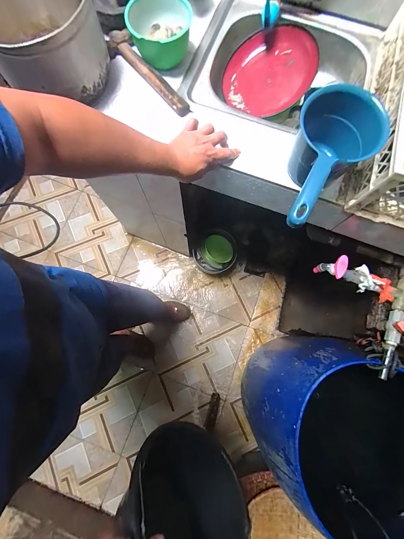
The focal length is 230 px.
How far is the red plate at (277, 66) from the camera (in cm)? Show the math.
Opposite edges: (224, 71), (317, 71)
Physical size ~ 22.8 cm
Size in the image = 317 - 224 = 93 px
Depth = focal length * physical size / size in the image = 230 * 22.8 / 93 = 56.4 cm
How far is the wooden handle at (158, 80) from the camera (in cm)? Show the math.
Opposite edges: (119, 44), (187, 114)
Physical size ~ 21.8 cm
Size in the image = sqrt((187 - 119)**2 + (114 - 44)**2) = 98 px
Depth = focal length * physical size / size in the image = 230 * 21.8 / 98 = 51.2 cm
